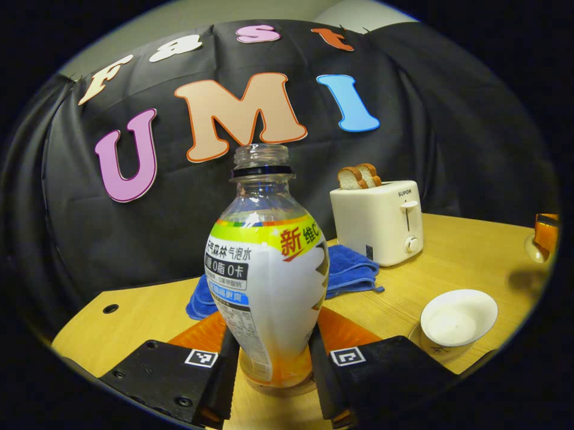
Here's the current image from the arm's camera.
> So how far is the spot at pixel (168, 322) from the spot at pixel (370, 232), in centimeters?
46.6
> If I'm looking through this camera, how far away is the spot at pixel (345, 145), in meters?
0.676
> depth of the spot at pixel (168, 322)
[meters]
0.271
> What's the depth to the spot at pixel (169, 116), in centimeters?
51.1
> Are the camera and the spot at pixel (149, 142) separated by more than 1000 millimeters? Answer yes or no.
No.
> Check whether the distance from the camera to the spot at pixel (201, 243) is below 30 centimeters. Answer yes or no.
No.
